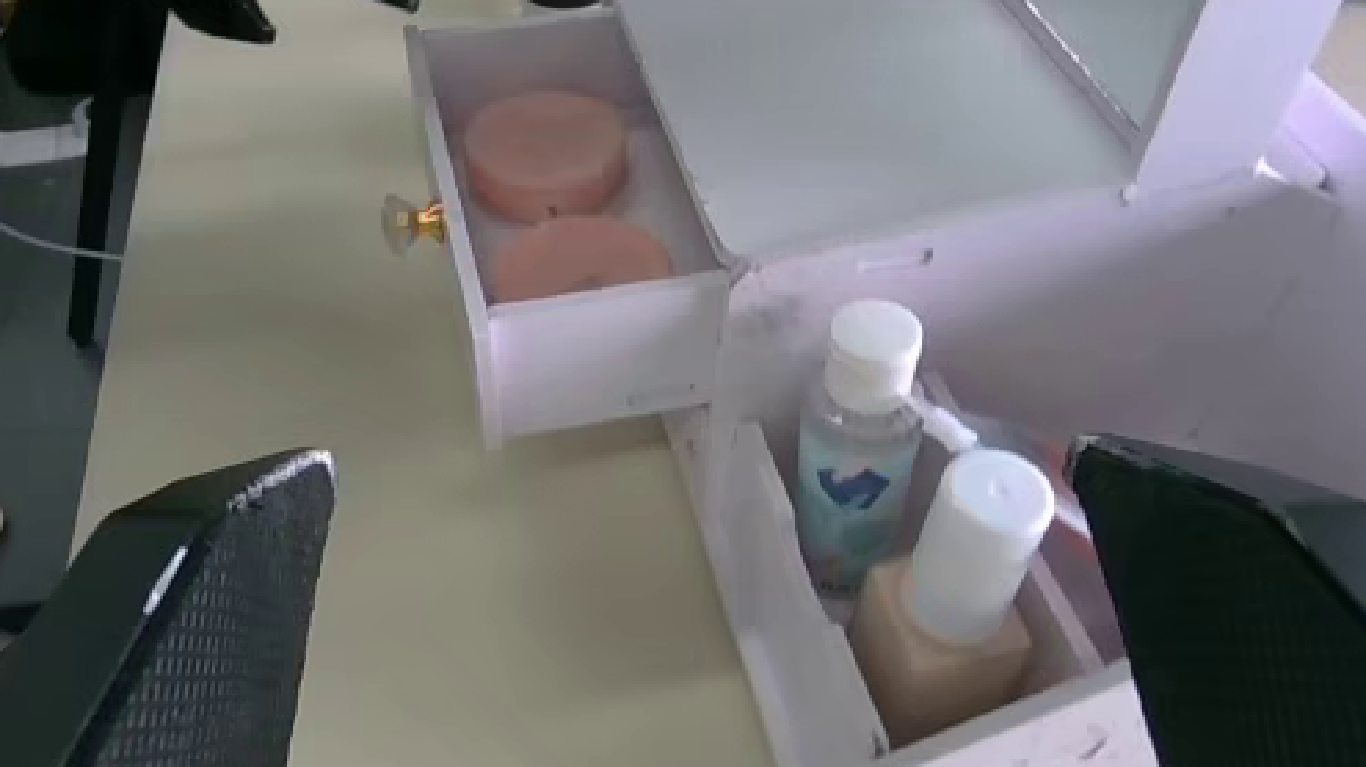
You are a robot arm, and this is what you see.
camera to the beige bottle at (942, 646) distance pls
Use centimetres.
25.3
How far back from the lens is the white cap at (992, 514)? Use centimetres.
22.8
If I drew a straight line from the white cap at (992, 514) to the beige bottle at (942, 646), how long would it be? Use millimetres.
43
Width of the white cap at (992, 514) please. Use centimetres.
2.3
